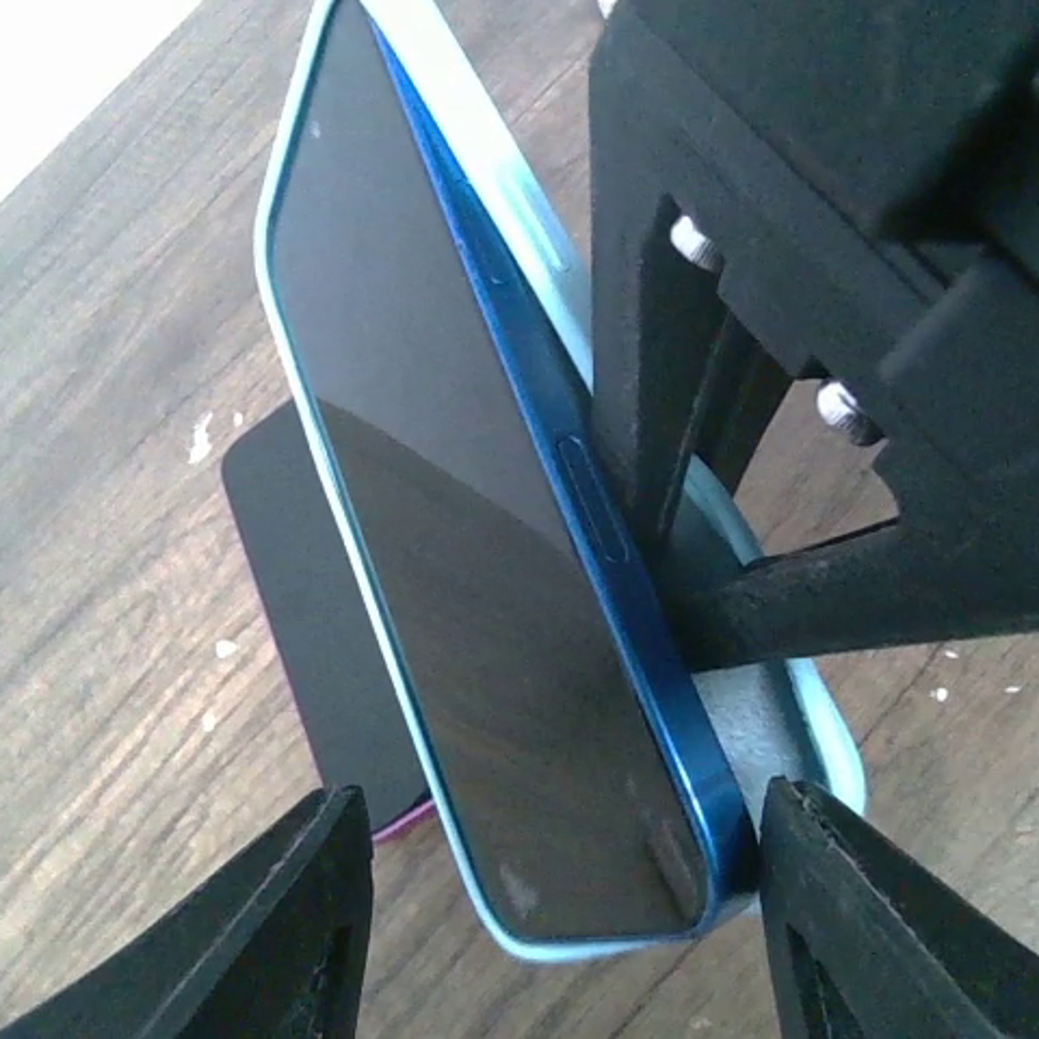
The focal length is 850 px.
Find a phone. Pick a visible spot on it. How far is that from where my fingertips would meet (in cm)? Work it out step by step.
Where the fingertips would meet: pixel (566, 836), depth ~ 9.5 cm
Phone: pixel (587, 799), depth ~ 11.7 cm
Forward = object depth - fingertip depth = 11.7 - 9.5 = 2.2 cm
Right of the fingertips ~ 0.3 cm
Down from the fingertips ~ 0.3 cm
Distance = sqrt(forward**2 + right**2 + down**2) = sqrt(2.2**2 + 0.3**2 + 0.3**2) = 2.2 cm
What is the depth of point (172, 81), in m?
0.452
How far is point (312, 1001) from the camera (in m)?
0.079
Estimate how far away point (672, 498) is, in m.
0.107
